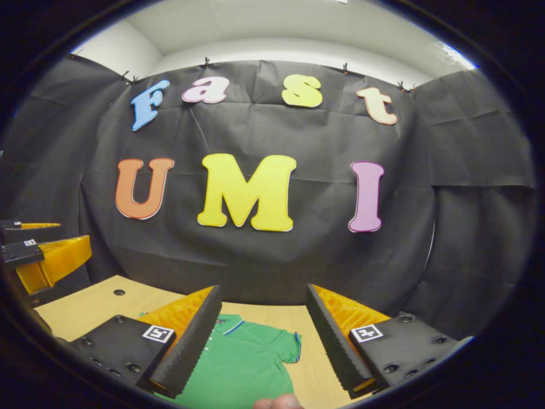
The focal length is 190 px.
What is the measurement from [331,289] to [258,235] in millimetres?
396

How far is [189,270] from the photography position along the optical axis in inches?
24.58

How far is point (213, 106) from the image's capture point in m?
0.647

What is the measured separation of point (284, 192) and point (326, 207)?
0.164 meters

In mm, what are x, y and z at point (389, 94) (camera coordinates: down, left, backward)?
(-699, -662, -666)

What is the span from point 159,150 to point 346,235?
841 mm

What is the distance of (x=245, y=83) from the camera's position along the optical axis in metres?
0.666

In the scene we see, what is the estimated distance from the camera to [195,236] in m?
0.626

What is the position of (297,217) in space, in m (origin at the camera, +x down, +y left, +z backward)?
(0.052, -0.087, -0.638)

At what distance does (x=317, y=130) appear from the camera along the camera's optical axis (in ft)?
2.182

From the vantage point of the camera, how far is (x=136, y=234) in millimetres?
598

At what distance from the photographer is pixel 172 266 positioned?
618 mm

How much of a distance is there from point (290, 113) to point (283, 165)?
0.271 metres

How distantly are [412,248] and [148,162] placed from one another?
122.6 cm

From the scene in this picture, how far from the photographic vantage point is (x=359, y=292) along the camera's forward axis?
0.635m

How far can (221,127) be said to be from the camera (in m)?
0.650

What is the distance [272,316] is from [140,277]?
0.610 m

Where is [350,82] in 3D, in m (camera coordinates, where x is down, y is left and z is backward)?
(-0.731, -0.426, -0.685)
